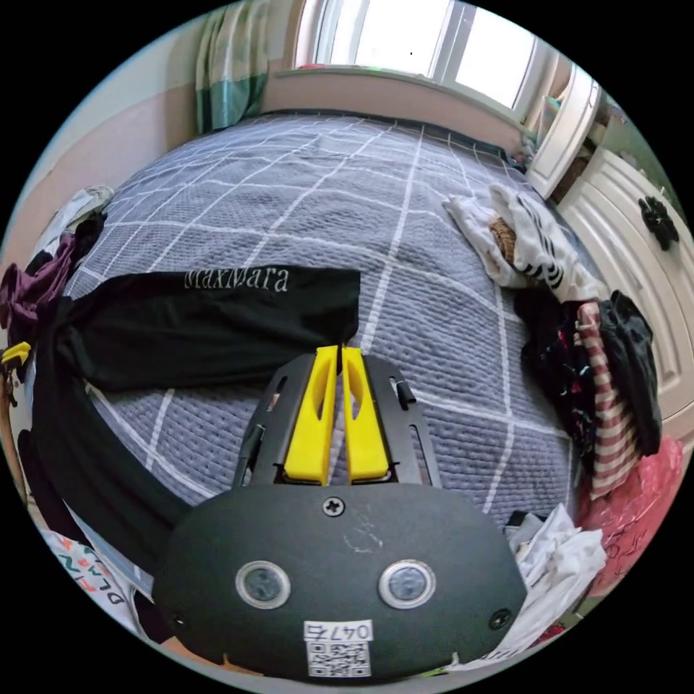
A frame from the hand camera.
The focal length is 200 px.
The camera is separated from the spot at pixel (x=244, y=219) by 297 millimeters.
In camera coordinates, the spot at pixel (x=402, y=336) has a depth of 230 millimeters.
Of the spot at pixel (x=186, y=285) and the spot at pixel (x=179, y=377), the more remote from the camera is the spot at pixel (x=186, y=285).
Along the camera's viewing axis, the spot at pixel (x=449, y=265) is 281 millimeters out.
